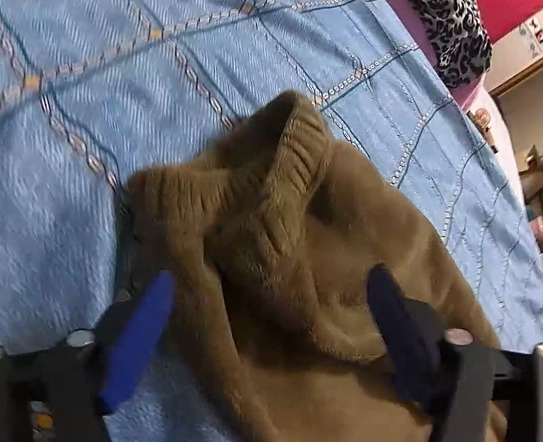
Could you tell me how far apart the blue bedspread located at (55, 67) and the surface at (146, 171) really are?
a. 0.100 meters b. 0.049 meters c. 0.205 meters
a
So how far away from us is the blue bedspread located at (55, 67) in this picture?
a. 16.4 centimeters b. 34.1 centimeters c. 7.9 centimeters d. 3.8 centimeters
a
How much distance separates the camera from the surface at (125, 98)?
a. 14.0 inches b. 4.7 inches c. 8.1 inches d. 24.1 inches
c
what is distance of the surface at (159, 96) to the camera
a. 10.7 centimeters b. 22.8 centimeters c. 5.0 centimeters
b
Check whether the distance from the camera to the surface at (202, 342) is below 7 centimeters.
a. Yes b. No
b
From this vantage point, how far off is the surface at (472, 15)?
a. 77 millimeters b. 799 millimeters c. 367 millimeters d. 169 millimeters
b
